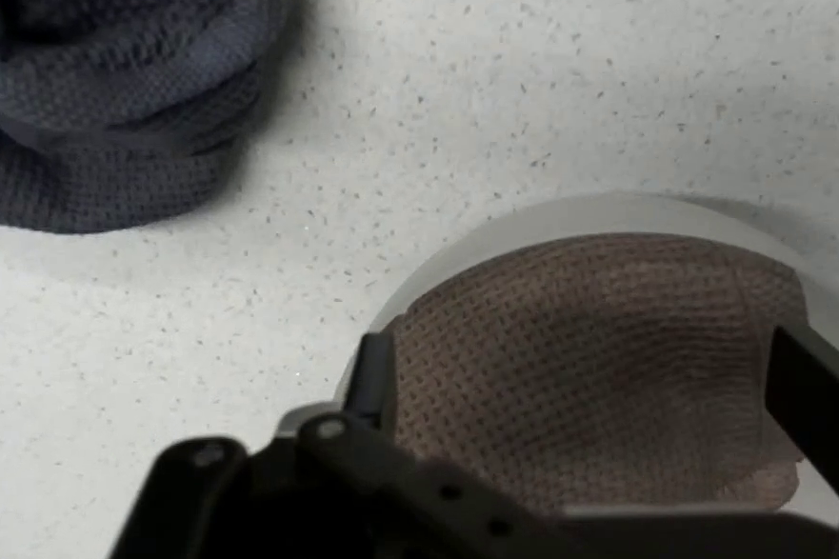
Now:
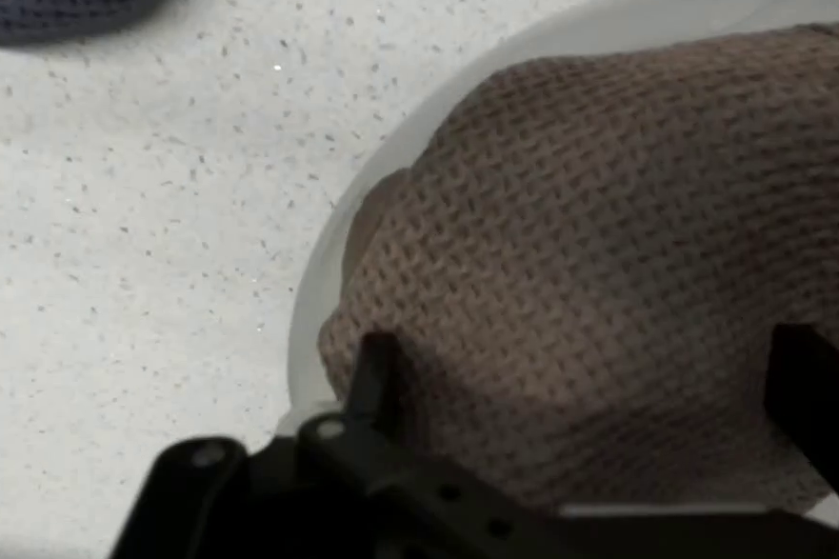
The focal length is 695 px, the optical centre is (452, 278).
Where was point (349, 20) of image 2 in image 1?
[356, 195]
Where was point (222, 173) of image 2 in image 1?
[270, 300]
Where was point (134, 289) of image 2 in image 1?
[208, 384]
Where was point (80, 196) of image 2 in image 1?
[166, 321]
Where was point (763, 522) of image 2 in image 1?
on the gripper
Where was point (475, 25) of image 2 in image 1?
[447, 193]
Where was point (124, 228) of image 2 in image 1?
[199, 341]
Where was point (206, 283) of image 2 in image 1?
[261, 377]
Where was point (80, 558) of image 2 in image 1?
out of view
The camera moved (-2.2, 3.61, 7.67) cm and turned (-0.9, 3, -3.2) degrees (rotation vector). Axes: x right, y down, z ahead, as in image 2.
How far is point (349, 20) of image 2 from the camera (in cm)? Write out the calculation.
Match in image 1: (356, 195)
Lens distortion: small
With the camera's turn undone = (356, 195) rotated by (0.9, -3, 3.2) degrees = (324, 177)
Shift in y = 177 - 20 = 157 px
Pixels from centre = 177 - 278 = -101 px
Depth = (focal length * move down - pixels from centre * move ahead) / shift = (695 * 3.61 - (-101) * 7.67) / 157 = (2508.95 - (-774.67)) / 157 = 3283.62 / 157 = 20.9 cm
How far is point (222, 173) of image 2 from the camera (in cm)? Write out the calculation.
Match in image 1: (270, 300)
Lens distortion: small
With the camera's turn undone = (270, 300) rotated by (0.9, -3, 3.2) degrees = (230, 278)
Shift in y = 278 - 173 = 105 px
Pixels from centre = 278 - 278 = 0 px
Depth = (focal length * move down - pixels from centre * move ahead) / shift = (695 * 3.61 - 0 * 7.67) / 105 = (2508.95 - 0) / 105 = 2508.95 / 105 = 23.9 cm
